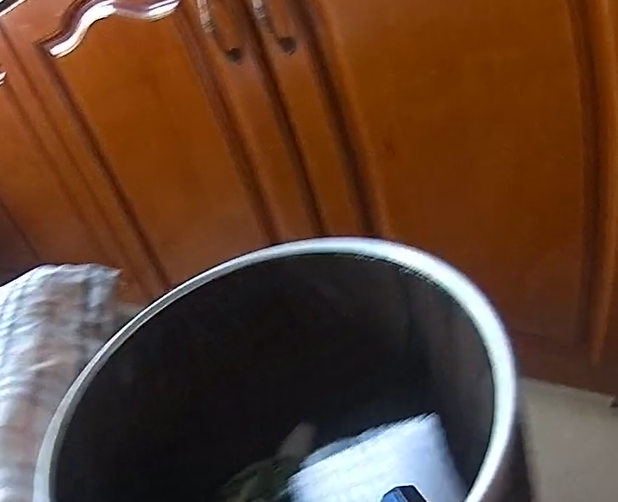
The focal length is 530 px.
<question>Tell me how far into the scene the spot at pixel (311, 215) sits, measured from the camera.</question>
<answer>Its depth is about 74.3 cm.</answer>
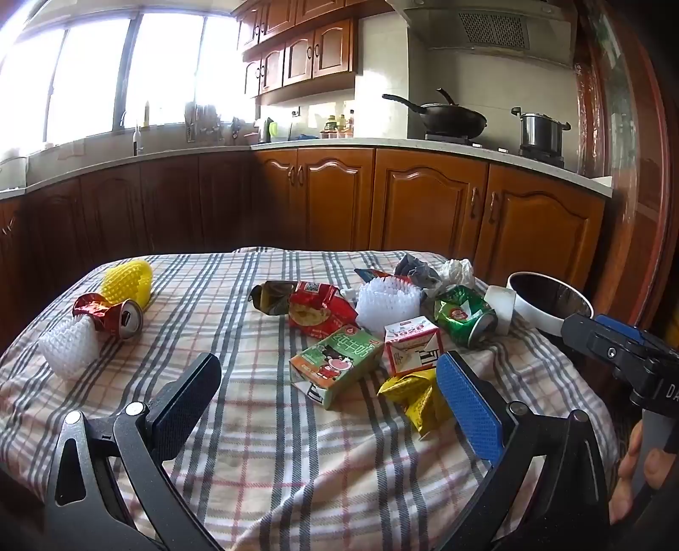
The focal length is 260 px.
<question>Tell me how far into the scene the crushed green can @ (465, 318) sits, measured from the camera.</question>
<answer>Its depth is about 28.8 cm.</answer>
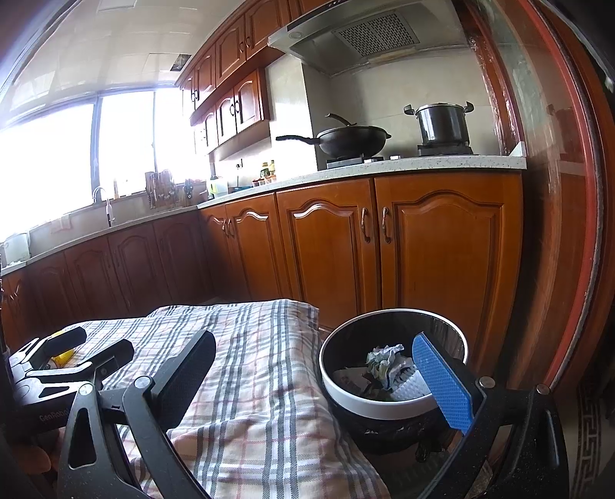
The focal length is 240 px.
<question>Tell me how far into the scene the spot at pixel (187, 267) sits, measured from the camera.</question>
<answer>Its depth is about 156.8 cm.</answer>
